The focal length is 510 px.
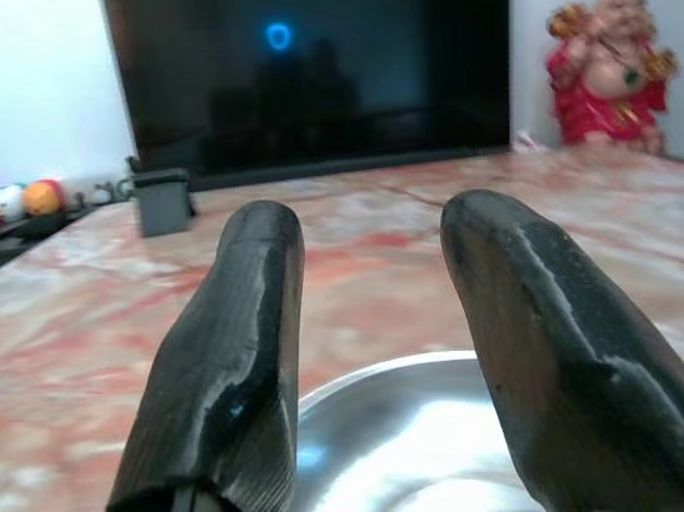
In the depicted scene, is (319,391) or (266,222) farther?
(319,391)

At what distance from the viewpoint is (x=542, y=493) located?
7.5 centimetres

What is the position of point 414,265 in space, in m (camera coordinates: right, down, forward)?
(0.064, 0.008, 0.458)

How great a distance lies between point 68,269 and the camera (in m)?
0.56

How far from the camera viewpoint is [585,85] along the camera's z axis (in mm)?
1335

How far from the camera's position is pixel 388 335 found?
350 mm

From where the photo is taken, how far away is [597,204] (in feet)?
1.86

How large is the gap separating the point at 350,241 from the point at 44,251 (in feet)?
1.39

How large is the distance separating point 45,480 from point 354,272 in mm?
278

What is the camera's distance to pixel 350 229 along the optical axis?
22.62 inches

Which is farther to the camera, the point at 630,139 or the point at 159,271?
the point at 630,139

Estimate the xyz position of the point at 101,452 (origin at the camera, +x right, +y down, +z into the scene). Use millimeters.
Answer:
(-130, 106, 270)

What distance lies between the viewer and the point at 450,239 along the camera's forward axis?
0.10 meters

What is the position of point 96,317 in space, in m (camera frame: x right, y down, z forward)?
(-0.213, 0.054, 0.431)

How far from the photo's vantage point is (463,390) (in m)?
0.24

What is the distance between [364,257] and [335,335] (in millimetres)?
143

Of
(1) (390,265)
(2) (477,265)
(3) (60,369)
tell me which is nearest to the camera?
(2) (477,265)

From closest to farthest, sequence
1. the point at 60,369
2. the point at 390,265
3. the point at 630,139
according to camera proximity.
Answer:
the point at 60,369 < the point at 390,265 < the point at 630,139

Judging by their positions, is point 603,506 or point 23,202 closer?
point 603,506

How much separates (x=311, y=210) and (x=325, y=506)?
49.1 cm

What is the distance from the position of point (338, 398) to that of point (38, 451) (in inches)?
6.95

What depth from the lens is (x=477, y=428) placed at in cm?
23.6

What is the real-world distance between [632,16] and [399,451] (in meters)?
1.47
